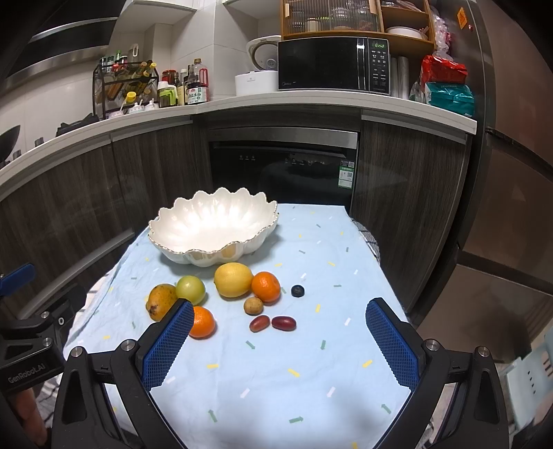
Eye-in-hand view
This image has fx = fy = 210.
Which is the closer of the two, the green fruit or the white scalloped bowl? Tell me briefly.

Should be the green fruit.

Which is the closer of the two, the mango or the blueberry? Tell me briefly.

Should be the mango.

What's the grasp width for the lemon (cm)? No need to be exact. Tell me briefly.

I'd put it at 6 centimeters.

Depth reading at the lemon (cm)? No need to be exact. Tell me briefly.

That's 30 centimeters.

